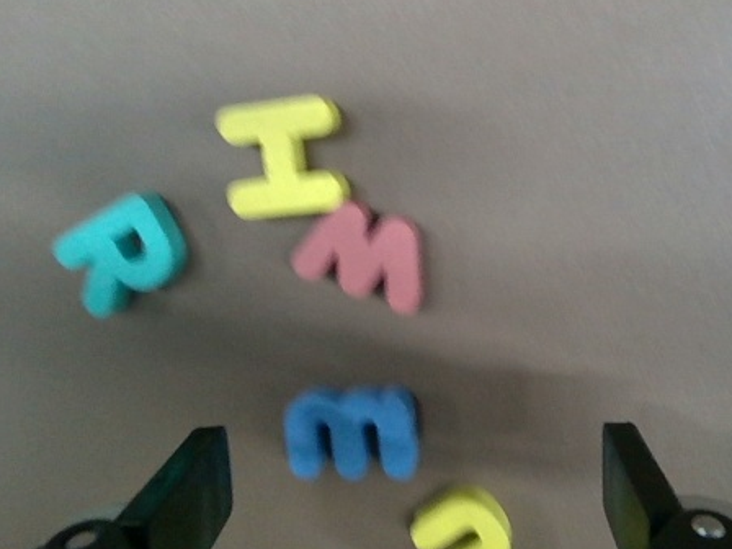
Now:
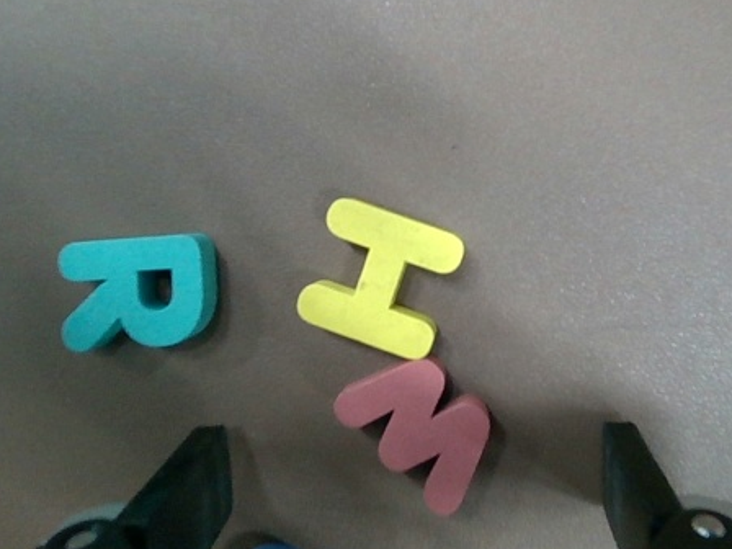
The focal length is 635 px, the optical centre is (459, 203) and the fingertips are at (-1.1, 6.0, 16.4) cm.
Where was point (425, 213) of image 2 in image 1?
[290, 92]
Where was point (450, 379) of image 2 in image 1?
[373, 212]
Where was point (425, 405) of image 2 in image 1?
[359, 238]
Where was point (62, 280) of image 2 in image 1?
[65, 268]
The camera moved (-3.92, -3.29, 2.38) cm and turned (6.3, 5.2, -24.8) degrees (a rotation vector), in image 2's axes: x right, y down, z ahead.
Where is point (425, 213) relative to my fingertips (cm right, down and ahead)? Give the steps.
Same point in image 1: (290, 92)
Lens distortion: small
Without the rotation = (290, 92) rotated by (-6.3, -5.2, 24.8) degrees = (281, 86)
Disparity in x = 281 - 425 = -144 px
Pixels from centre = 281 - 459 = -178 px
Depth = (focal length * move right - pixels from centre * move ahead) / disparity = (635 * (-3.92) - (-178) * 2.38) / (-144) = (-2489.2 - (-423.64)) / (-144) = -2065.56 / (-144) = 14.3 cm
Right of the camera = (x - centre x) * depth / focal length = (425 - 459) * 14.3 / 635 = -0.8 cm
Down from the camera = (y - centre y) * depth / focal length = (213 - 203) * 14.3 / 635 = 0.2 cm
From the fingertips = (right, down, depth) - fingertips = (-0.8, 0.2, 14.3) - (-1.1, 6.0, 16.4) = (0.3, -5.8, -2.1) cm
Between the fingers? no
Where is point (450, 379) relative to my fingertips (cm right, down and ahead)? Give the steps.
Same point in image 1: (373, 212)
Lens distortion: small
Without the rotation = (373, 212) rotated by (-6.3, -5.2, 24.8) degrees = (304, 230)
Disparity in y = 230 - 379 = -149 px
Pixels from centre = 230 - 203 = 27 px
Depth = (focal length * move down - pixels from centre * move ahead) / disparity = (635 * (-3.29) - 27 * 2.38) / (-149) = (-2089.15 - 64.26) / (-149) = -2153.41 / (-149) = 14.5 cm
Right of the camera = (x - centre x) * depth / focal length = (450 - 459) * 14.5 / 635 = -0.2 cm
Down from the camera = (y - centre y) * depth / focal length = (379 - 203) * 14.5 / 635 = 4.0 cm
From the fingertips = (right, down, depth) - fingertips = (-0.2, 4.0, 14.5) - (-1.1, 6.0, 16.4) = (0.9, -2.0, -1.9) cm
Between the fingers? no
